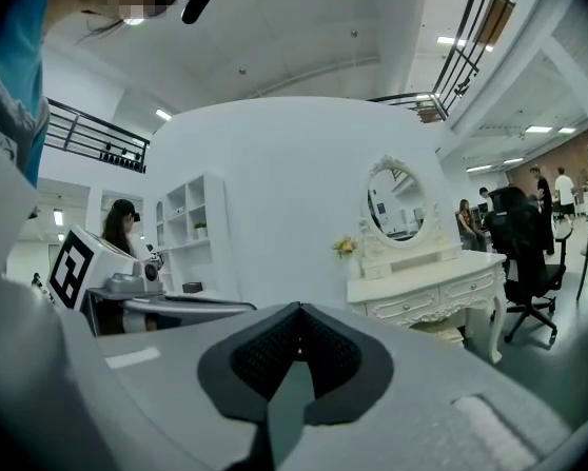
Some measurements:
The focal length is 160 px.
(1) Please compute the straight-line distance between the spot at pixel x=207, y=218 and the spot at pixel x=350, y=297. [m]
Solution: 1.26 metres
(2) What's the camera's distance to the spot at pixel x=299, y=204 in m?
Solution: 1.29 metres
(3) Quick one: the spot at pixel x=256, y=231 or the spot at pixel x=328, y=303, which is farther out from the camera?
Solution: The spot at pixel x=256, y=231
